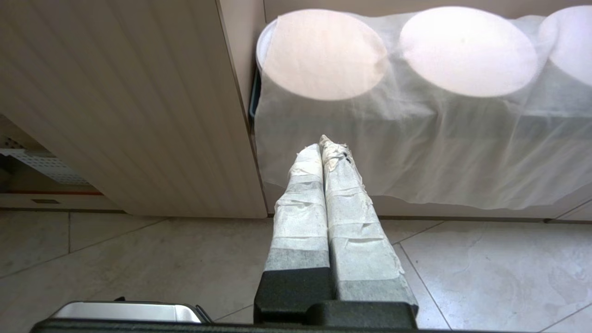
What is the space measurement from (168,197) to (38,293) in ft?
1.502

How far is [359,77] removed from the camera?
50.7 centimetres

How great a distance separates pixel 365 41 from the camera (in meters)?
0.554

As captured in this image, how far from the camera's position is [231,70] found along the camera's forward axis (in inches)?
15.83

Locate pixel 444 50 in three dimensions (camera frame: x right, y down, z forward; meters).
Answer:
(0.271, -0.218, 0.532)

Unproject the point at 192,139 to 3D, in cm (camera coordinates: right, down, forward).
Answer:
(-18.8, -5.5, 53.8)

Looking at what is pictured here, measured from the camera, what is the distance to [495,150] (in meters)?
0.542

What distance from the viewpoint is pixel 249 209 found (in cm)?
79.3

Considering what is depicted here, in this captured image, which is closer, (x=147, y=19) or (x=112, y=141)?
(x=147, y=19)

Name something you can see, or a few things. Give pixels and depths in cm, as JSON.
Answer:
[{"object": "white cloth", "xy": [416, 139], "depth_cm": 52.8}]

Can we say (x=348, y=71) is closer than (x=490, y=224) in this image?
Yes

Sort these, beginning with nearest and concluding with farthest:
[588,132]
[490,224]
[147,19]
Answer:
[147,19]
[588,132]
[490,224]

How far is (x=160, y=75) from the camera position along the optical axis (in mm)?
405

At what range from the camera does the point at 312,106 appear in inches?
19.36

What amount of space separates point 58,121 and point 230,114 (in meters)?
0.298

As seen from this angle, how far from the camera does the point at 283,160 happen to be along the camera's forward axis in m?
0.593

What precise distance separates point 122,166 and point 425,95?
61.5cm

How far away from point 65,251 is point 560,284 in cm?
137.4
